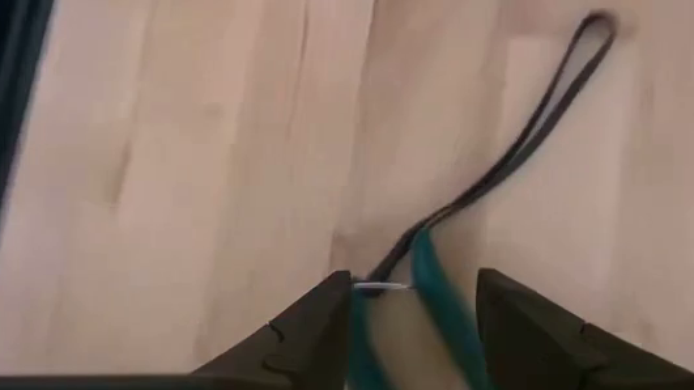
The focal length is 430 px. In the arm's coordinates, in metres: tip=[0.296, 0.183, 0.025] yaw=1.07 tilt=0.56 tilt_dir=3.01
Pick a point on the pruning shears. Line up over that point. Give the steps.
Pruning shears: at (448, 312)
Spot straight below the gripper: (429, 284)
Gap right in the image: about 0.006 m
Gap up in the image: about -0.009 m
Image right, in the arm's axes = (cos(yaw), sin(yaw)) = (cos(1.07), sin(1.07)) = (0.480, 0.877)
Image up, in the arm's axes = (-sin(yaw), cos(yaw)) = (-0.877, 0.480)
Move = gap right * image right + gap up * image up = 0.006 * (0.480, 0.877) + (-0.009) * (-0.877, 0.480) = (0.011, 0.001) m
Target = tip + move = (0.296, 0.183) + (0.011, 0.001) = (0.307, 0.184) m
Distance to move = sqrt(0.011^2 + 0.001^2) = 0.011 m
Already lined up (within 0.02 m)? 0.011 < 0.02, so yes
